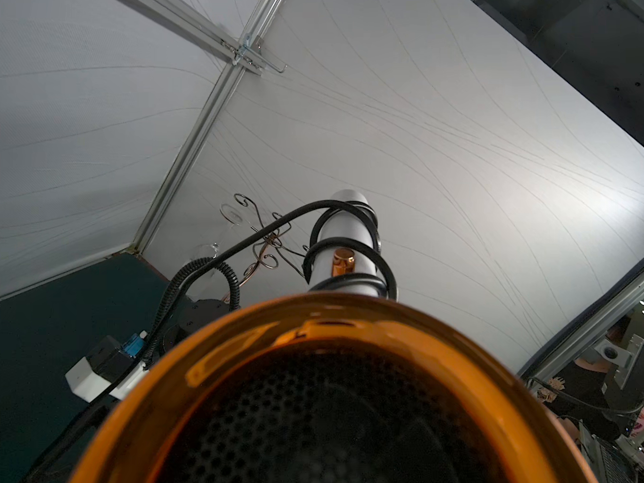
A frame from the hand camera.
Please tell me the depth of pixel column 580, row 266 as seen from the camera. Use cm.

73.2

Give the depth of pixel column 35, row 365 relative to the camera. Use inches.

21.1

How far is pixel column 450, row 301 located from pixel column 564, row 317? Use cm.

26.9

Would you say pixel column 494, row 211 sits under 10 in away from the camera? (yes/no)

No

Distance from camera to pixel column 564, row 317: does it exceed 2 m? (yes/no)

No

